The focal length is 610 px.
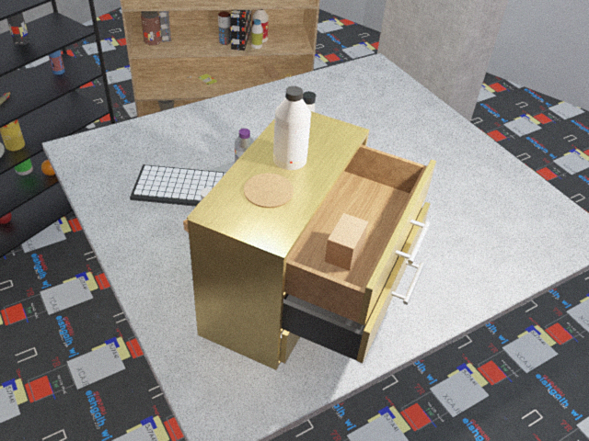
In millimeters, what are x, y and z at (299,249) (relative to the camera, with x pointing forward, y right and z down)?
(1137, 9, 54)

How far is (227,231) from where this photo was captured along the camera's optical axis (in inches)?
39.83

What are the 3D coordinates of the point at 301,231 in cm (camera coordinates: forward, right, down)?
(102.4, 1.2, 1.8)

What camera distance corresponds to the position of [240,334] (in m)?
1.186

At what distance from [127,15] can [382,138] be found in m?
1.366

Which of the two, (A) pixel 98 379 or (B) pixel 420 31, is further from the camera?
(B) pixel 420 31

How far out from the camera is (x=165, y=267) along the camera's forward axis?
138.9cm

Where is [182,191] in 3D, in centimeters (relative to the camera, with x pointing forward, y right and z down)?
(154.6, -28.3, -7.3)

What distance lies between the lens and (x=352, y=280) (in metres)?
1.091

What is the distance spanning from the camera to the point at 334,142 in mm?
1204

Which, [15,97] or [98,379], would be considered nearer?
[98,379]

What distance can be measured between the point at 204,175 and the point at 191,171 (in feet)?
0.122

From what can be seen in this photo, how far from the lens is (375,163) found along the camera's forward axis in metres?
1.257

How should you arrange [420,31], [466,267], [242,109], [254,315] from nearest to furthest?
[254,315], [466,267], [242,109], [420,31]

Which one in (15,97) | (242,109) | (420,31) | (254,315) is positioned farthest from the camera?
(420,31)

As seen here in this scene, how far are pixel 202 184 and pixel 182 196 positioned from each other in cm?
6.5

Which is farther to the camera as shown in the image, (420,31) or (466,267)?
(420,31)

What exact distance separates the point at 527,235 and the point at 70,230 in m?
1.720

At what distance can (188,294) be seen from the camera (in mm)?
1339

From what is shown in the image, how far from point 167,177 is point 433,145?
2.515 ft

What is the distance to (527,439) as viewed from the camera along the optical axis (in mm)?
1901

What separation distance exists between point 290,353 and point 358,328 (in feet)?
0.526

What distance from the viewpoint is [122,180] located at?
1.592 m
